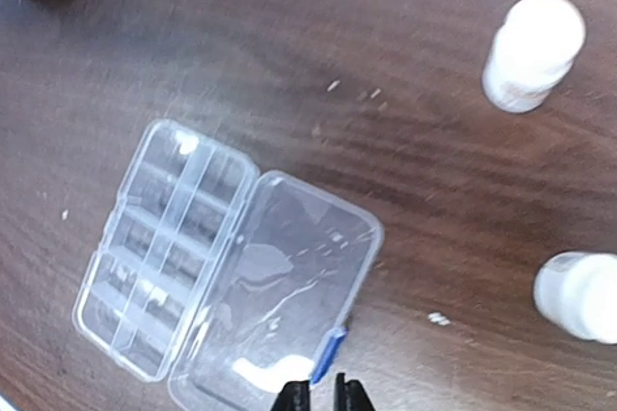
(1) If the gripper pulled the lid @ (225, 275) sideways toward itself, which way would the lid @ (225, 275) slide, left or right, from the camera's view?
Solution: right
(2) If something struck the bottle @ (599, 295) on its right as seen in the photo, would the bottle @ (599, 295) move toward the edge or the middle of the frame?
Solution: the middle
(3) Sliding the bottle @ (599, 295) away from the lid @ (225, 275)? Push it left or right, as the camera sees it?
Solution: right
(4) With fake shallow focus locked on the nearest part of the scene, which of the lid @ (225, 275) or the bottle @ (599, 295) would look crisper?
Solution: the bottle
